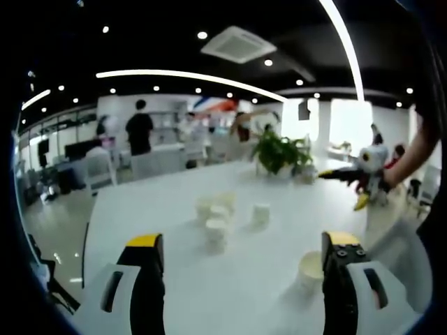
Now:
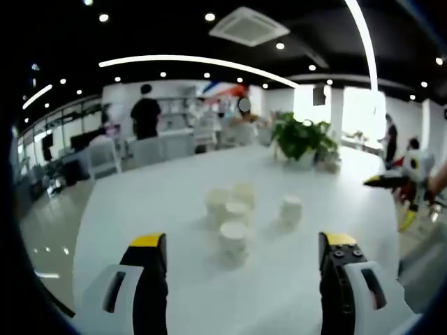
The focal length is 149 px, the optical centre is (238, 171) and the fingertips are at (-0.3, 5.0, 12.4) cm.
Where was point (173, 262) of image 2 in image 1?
[169, 261]
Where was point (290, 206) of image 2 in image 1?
[260, 210]
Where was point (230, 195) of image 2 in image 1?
[214, 200]
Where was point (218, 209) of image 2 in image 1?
[205, 212]
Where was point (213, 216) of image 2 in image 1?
[201, 217]
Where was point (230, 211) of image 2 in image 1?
[215, 211]
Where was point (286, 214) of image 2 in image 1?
[258, 216]
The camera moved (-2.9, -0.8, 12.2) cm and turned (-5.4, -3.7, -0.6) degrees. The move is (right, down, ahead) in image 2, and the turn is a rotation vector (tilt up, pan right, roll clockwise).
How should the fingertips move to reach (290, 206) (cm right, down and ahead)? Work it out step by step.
Match in image 1: (260, 210)
Lens distortion: too large to triangulate
Depth ≈ 33.5 cm
Right of the camera ≈ 12.4 cm
Down from the camera ≈ 8.5 cm
Offset = (right, down, depth) - fingertips = (12.4, 8.5, 33.5) - (-0.3, 5.0, 12.4) = (12.7, 3.5, 21.1) cm
Between the fingers? no
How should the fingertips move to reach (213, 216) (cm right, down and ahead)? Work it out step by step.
Match in image 1: (201, 217)
Lens distortion: too large to triangulate
Depth ≈ 36.3 cm
Right of the camera ≈ -6.4 cm
Down from the camera ≈ 11.4 cm
Offset = (right, down, depth) - fingertips = (-6.4, 11.4, 36.3) - (-0.3, 5.0, 12.4) = (-6.1, 6.4, 23.9) cm
Between the fingers? no
